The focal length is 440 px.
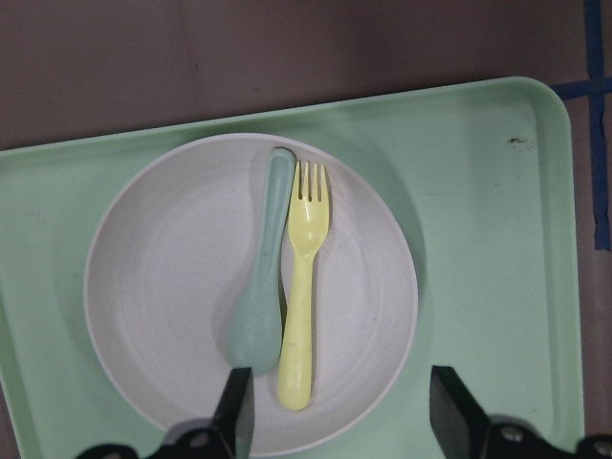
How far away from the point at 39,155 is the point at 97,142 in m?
0.037

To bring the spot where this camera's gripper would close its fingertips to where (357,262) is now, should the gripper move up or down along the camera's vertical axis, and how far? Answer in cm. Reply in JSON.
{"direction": "up", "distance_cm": 3.8}

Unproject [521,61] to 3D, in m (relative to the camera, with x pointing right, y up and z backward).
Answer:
(0.130, 0.103, -0.269)

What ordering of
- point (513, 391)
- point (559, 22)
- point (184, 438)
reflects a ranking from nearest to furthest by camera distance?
1. point (184, 438)
2. point (559, 22)
3. point (513, 391)

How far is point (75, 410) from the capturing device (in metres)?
0.299

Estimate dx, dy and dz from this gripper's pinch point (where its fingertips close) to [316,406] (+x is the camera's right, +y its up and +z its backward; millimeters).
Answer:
(-6, -60, -138)

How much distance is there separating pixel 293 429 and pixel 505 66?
269mm

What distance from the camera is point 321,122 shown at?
272mm

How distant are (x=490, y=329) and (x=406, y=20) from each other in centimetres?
20.2

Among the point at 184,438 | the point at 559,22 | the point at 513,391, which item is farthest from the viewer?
the point at 513,391

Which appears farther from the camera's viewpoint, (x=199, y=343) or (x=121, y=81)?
(x=199, y=343)

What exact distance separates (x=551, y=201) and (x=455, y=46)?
0.371 feet

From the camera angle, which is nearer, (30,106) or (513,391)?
(30,106)

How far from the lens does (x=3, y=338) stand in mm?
287

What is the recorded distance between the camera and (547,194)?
279mm

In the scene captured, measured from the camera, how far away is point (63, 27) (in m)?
0.260

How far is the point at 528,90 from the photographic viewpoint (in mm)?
265

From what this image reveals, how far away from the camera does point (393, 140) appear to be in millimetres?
275

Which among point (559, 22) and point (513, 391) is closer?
point (559, 22)

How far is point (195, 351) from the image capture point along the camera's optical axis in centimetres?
28.9

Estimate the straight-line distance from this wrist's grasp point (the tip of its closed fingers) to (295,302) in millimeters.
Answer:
119

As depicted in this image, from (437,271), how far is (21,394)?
289mm

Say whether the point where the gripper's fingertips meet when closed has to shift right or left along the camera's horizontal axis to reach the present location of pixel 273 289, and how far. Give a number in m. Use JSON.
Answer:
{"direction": "left", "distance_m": 0.034}

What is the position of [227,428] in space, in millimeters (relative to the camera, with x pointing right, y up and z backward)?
(-21, -51, -115)

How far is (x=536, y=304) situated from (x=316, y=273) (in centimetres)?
14.6

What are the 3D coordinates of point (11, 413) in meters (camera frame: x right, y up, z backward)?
(-0.198, -0.122, -0.295)

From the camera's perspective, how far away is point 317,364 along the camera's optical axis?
0.964 ft
